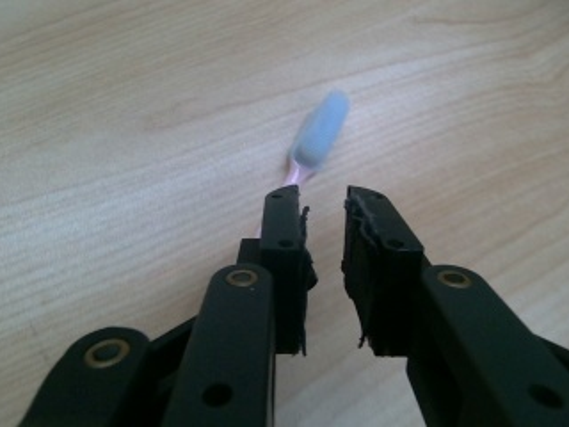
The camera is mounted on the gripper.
Say how far point <114, 265> is from point <41, 47>.
a. 14 centimeters b. 42 centimeters c. 24 centimeters d. 8 centimeters

d.

Say how far point <75, 107> is from point <379, 38>.
a. 12 centimeters b. 7 centimeters

a.

Say how far point <502, 216> is from point <402, 210>.
a. 17 centimeters b. 9 centimeters c. 4 centimeters

c.

Which one is less deep in the scene, point <379, 38> or point <75, 107>?
a. point <75, 107> b. point <379, 38>

a.

Quick one: depth of point <114, 265>?
a. 23 centimeters b. 12 centimeters

b.

hey which is further back, point <41, 47> or point <502, 216>
a. point <502, 216> b. point <41, 47>

a.

